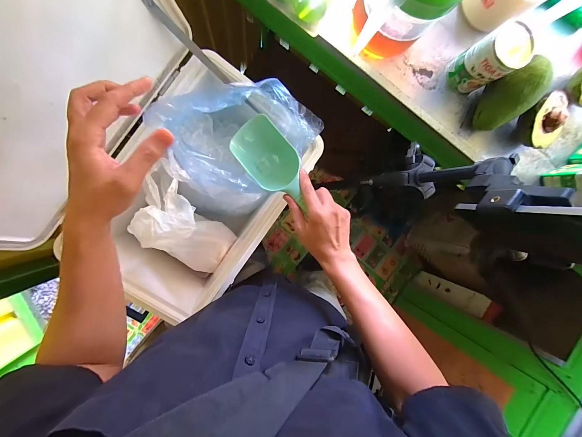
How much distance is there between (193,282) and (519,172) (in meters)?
0.785

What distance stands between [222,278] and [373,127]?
1.009 metres

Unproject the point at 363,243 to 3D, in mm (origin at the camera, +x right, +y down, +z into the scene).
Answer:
(401, 138, 1411)

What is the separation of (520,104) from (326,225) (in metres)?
0.407

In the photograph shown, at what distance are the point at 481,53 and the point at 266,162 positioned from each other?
1.338 feet

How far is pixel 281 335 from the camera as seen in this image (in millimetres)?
342

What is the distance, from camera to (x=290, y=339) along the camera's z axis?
1.110 ft

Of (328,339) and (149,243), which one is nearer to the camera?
(328,339)

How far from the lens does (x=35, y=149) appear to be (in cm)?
37.6

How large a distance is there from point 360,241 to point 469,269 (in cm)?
50.2

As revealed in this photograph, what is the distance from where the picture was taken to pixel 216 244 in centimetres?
62.6

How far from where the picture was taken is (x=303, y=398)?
231mm

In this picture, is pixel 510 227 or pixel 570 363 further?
pixel 510 227

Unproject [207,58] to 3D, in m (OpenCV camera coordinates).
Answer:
(-0.155, -0.296, 0.472)

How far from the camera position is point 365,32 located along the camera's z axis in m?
0.391

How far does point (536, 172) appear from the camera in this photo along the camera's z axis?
53.8 centimetres

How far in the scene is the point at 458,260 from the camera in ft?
3.722

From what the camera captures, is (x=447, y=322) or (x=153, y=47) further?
(x=447, y=322)

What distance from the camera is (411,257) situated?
4.554ft

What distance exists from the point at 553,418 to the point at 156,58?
120.1 cm

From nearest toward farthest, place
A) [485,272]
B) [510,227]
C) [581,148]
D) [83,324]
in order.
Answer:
1. [83,324]
2. [581,148]
3. [510,227]
4. [485,272]

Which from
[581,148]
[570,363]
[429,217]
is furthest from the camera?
[429,217]

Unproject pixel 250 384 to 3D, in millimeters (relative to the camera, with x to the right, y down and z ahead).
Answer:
(-38, 157, 241)
